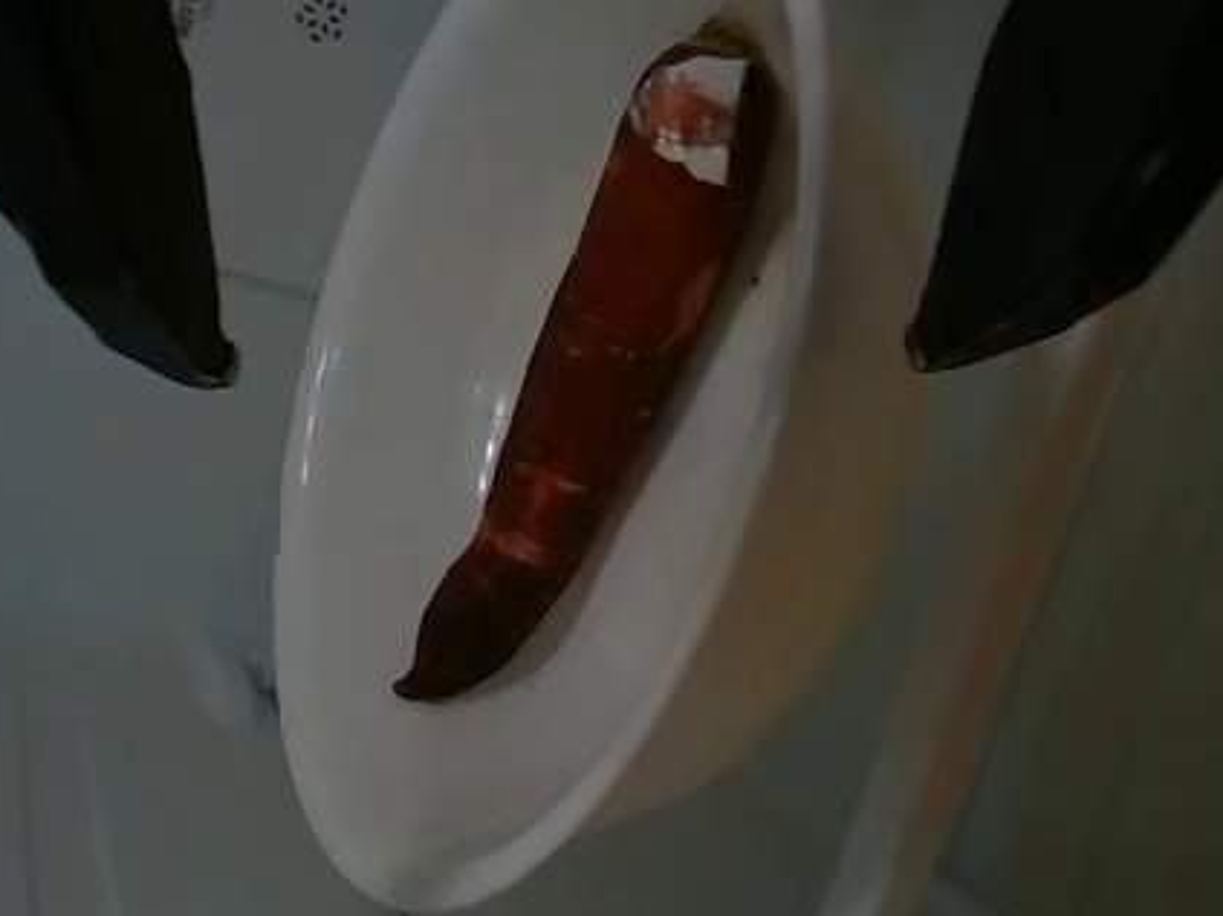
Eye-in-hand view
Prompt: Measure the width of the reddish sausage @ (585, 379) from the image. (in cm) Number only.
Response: 2.4

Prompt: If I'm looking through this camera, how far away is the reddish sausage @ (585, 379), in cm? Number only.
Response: 19.2

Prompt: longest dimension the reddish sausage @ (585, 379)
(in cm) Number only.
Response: 11.4

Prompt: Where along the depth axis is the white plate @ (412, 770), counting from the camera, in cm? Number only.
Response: 20.7

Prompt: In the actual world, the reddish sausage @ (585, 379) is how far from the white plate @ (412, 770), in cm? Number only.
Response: 7.5

